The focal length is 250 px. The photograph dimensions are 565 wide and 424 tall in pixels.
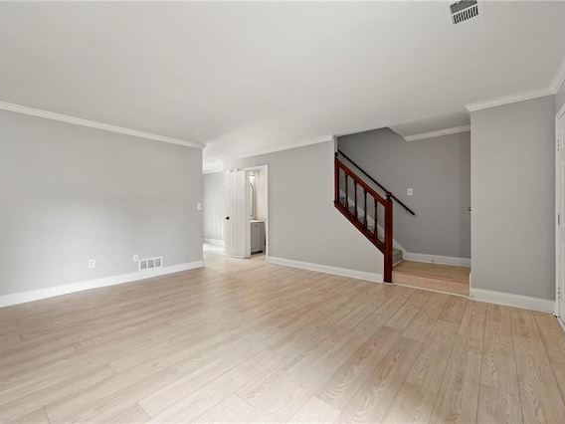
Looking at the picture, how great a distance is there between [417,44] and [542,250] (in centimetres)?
291

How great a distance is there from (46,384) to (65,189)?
116 inches

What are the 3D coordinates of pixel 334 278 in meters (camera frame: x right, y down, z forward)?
(0.94, 1.21, 4.65)

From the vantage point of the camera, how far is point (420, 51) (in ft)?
7.57

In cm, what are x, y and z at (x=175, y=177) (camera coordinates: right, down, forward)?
(-219, -70, 503)

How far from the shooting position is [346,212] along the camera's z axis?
4812 mm

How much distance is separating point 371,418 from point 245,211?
517cm

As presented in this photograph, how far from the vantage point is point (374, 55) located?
7.65 feet

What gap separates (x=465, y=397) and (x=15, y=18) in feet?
13.4

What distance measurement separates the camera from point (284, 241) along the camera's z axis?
18.7 ft

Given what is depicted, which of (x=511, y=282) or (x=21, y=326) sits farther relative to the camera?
(x=511, y=282)

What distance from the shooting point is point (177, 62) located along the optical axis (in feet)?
7.57

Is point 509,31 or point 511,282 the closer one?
point 509,31

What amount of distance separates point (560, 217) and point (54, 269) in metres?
6.47

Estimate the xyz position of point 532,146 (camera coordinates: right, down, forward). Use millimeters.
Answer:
(3051, -798, 3247)

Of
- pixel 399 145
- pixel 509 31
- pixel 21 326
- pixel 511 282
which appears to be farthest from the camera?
pixel 399 145

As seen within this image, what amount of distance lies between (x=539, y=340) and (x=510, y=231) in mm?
1387

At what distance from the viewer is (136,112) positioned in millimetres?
3556

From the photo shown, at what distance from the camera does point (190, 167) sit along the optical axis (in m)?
5.28

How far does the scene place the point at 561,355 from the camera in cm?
226

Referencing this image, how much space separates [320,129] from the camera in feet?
15.0

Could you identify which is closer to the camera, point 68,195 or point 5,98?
point 5,98

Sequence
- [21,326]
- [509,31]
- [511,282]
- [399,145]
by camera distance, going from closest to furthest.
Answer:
[509,31] < [21,326] < [511,282] < [399,145]
